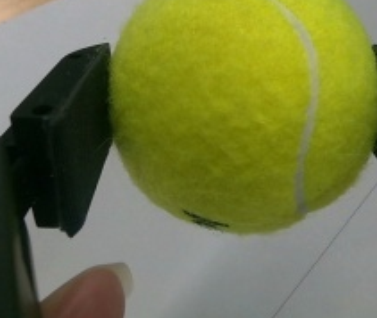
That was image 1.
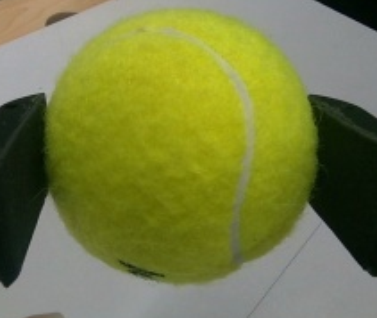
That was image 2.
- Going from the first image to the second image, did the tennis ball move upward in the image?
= no
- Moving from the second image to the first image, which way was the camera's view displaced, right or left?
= left
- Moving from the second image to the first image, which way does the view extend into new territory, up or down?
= down
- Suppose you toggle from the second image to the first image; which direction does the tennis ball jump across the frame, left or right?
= right
